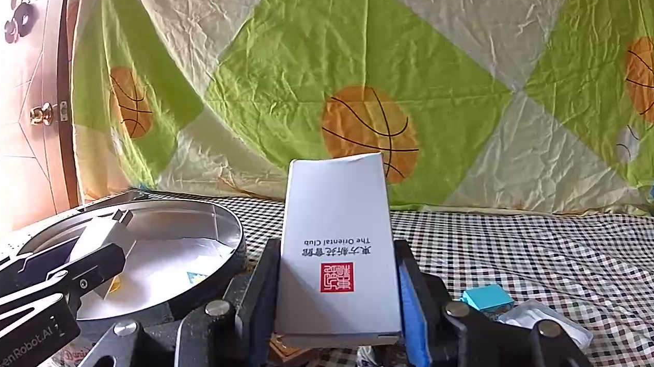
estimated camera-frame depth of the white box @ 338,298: 0.10 m
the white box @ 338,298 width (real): 0.04 m
